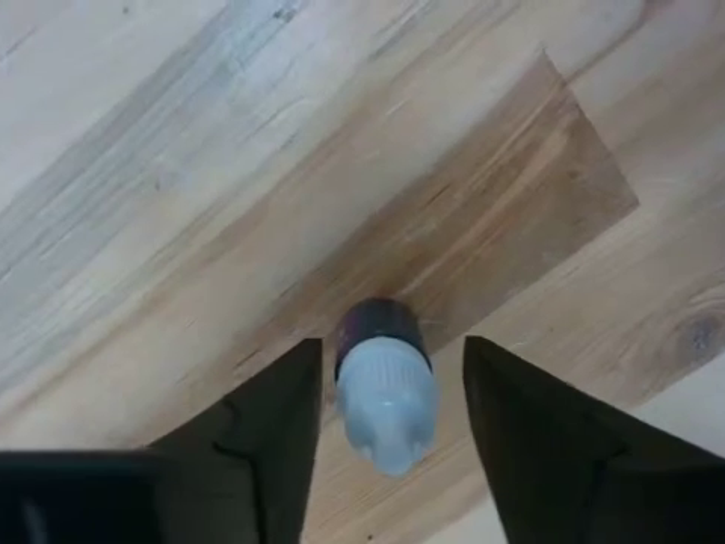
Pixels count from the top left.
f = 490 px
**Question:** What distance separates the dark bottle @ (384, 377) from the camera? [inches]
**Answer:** 3.4

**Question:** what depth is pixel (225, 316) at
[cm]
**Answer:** 11.7

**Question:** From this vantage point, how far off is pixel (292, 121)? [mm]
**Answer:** 106

